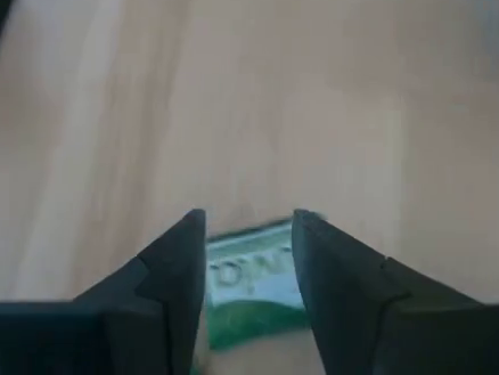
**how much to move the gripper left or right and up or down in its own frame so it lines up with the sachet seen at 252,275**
right by 1 millimetre, down by 23 millimetres

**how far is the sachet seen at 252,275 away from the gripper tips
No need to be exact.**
26 millimetres

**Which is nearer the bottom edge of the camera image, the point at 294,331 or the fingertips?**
the point at 294,331

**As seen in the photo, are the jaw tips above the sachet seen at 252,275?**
yes

